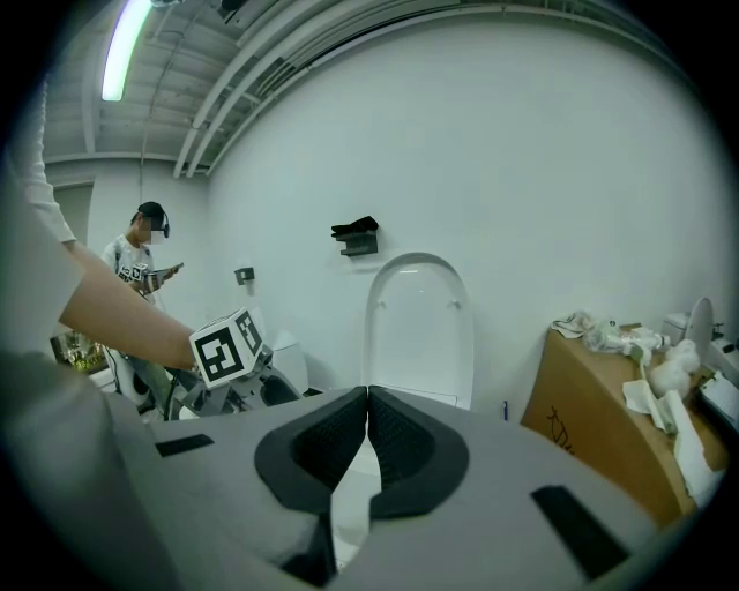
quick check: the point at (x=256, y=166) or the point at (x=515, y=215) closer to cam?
the point at (x=515, y=215)
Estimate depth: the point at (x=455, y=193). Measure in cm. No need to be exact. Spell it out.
sixty centimetres
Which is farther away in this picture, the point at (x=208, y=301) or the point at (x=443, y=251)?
the point at (x=208, y=301)
